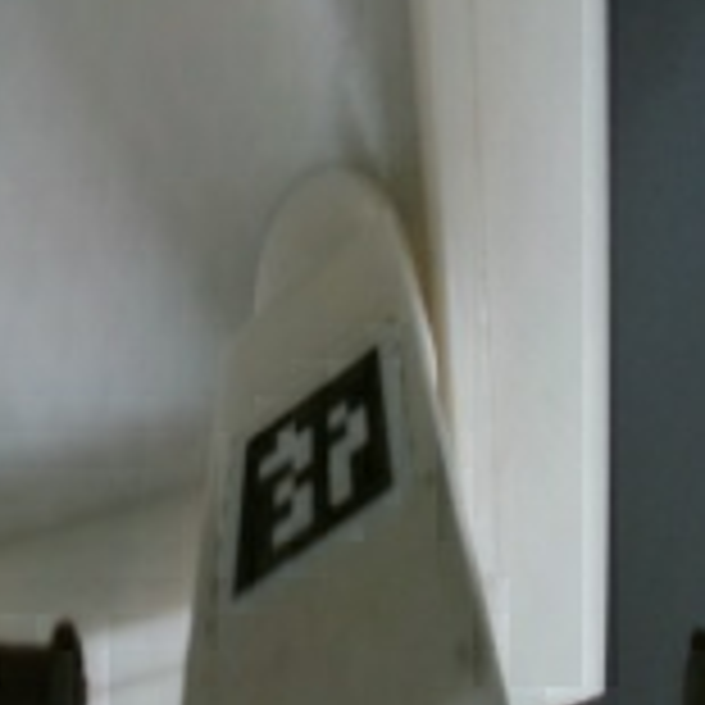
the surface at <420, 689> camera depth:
63 mm
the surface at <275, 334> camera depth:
116 mm
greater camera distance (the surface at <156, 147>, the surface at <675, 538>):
the surface at <675, 538>
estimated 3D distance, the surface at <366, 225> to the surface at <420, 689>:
76 mm
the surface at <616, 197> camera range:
153 mm
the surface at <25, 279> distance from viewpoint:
146 mm
